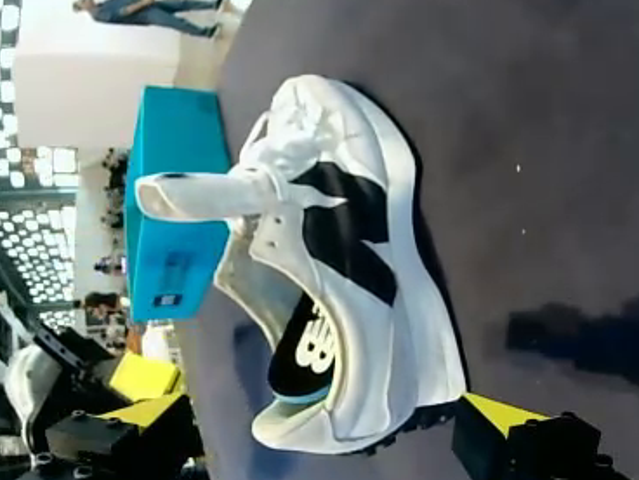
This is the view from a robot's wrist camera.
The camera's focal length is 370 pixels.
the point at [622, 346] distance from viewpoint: 4.9 inches
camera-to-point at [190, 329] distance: 31.2 inches
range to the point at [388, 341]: 7.5 inches
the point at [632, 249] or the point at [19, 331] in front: the point at [632, 249]
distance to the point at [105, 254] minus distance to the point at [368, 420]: 244.3 inches
